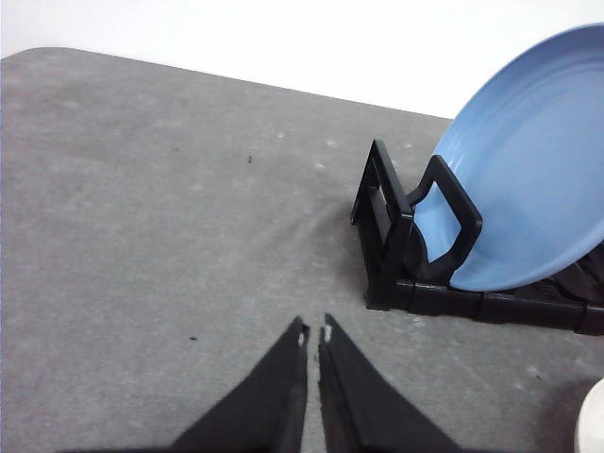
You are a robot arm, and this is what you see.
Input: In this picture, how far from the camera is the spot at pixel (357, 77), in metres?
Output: 0.697 metres
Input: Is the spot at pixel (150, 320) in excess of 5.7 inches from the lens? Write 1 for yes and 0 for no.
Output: 1
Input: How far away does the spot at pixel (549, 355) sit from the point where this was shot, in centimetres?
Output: 30.0 centimetres
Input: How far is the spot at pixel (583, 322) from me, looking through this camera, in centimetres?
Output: 32.0 centimetres
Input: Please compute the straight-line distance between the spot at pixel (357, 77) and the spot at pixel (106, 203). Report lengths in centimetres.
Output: 47.6 centimetres
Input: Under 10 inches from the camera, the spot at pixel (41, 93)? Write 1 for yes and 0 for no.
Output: 0
